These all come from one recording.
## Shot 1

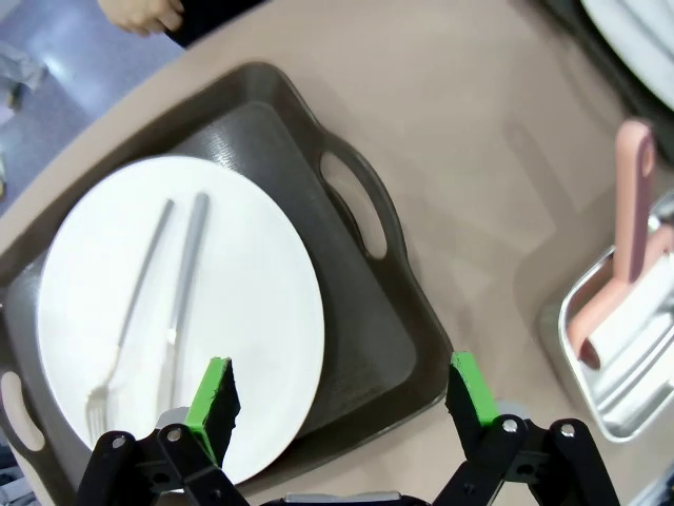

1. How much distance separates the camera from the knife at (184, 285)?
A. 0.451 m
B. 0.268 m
B
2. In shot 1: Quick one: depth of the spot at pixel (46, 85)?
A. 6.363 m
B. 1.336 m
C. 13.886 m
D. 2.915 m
B
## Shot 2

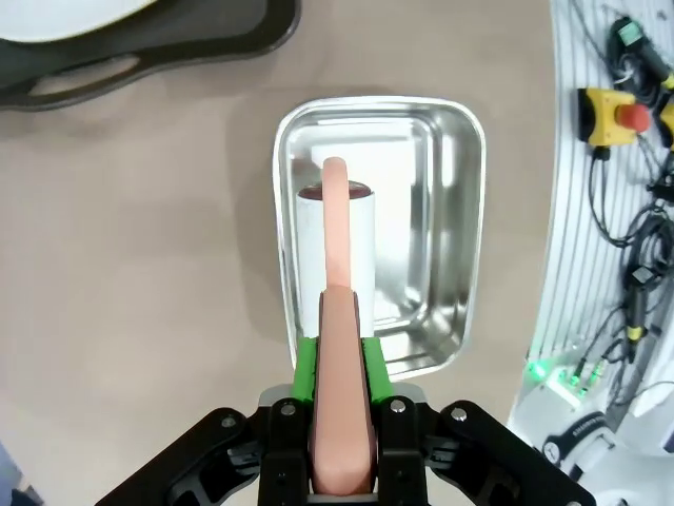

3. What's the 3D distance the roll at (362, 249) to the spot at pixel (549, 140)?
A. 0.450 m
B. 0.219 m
B
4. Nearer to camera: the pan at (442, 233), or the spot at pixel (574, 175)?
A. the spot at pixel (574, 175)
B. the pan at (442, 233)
B
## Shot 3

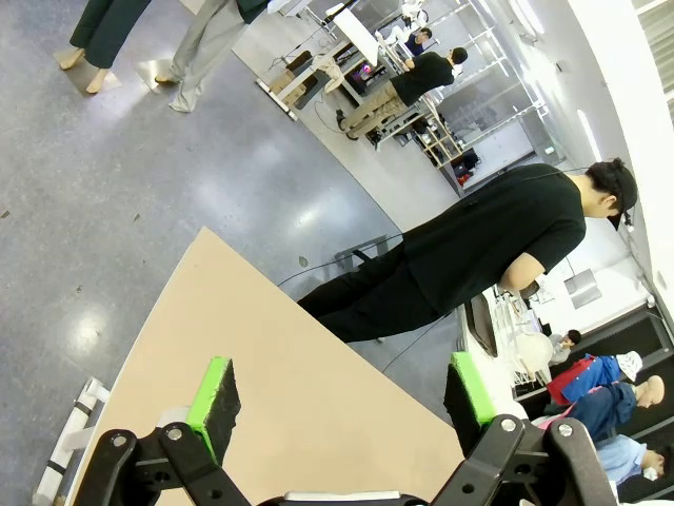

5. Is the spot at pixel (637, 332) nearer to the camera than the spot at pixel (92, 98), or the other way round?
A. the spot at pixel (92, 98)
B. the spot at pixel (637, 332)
A
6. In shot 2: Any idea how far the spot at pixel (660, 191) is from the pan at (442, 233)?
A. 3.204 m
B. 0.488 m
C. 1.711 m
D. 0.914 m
B
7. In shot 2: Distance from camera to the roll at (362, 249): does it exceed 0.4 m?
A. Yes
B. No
B
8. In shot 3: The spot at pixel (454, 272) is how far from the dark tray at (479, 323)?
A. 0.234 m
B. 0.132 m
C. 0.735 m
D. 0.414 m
C
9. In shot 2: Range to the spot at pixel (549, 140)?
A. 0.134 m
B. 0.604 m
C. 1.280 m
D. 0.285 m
D
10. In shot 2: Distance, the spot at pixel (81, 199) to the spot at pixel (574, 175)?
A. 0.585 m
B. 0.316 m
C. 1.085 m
A
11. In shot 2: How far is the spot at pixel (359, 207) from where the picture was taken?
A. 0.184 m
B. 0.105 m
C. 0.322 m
A
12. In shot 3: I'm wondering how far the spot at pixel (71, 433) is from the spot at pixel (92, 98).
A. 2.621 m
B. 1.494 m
B
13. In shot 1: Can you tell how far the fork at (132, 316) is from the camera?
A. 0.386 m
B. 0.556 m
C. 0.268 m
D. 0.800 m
C
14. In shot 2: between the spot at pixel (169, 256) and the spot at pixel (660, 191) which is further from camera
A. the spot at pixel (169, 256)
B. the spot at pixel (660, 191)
B
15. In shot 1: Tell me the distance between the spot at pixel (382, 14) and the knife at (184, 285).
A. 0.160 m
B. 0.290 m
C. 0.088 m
B
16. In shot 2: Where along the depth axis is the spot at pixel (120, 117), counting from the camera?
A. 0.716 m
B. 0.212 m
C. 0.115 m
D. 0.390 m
B
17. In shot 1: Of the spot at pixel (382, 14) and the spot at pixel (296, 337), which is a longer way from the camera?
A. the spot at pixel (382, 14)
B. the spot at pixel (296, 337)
A
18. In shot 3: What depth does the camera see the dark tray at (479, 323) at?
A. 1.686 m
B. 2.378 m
A
